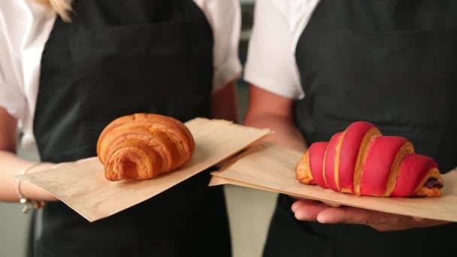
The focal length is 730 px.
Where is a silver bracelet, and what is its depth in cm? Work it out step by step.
Location: (23, 198)
Opposite edges: (25, 168), (29, 211)
Span in pixels = √((29 - 25)² + (211 - 168)²) = 43 px
Physical span ≈ 5.1 cm
Distance from the camera = focal length × physical span / span in pixels = 730 × 5.1 / 43 = 86.6 cm
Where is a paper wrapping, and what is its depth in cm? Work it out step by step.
Location: (128, 195)
Opposite edges: (17, 176), (267, 131)
Span in pixels = √((267 - 17)² + (176 - 131)²) = 254 px
Physical span ≈ 27.2 cm
Distance from the camera = focal length × physical span / span in pixels = 730 × 27.2 / 254 = 78.2 cm
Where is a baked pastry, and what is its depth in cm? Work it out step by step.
Location: (369, 165)
Opposite edges: (303, 156), (440, 174)
Span in pixels = √((440 - 303)² + (174 - 156)²) = 138 px
Physical span ≈ 14.1 cm
Distance from the camera = focal length × physical span / span in pixels = 730 × 14.1 / 138 = 74.6 cm
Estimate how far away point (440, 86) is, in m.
0.864
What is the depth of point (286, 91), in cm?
97.8
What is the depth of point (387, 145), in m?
0.743
